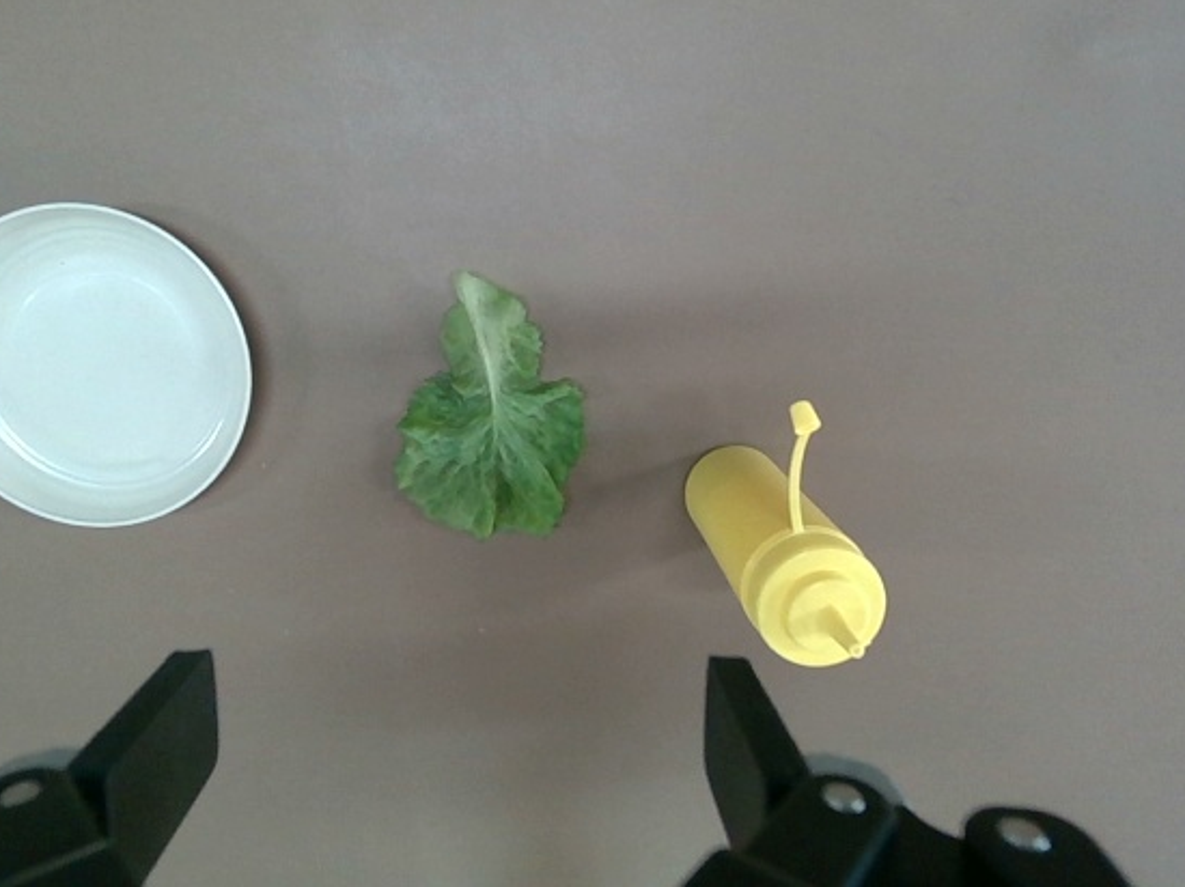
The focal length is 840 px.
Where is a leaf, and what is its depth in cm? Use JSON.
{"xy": [492, 433], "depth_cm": 51.8}
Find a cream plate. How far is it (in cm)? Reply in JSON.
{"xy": [85, 360], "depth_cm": 51.6}
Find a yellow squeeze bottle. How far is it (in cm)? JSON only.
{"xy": [809, 590], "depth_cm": 37.9}
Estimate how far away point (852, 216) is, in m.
0.513
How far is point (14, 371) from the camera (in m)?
0.514
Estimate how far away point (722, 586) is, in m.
0.563
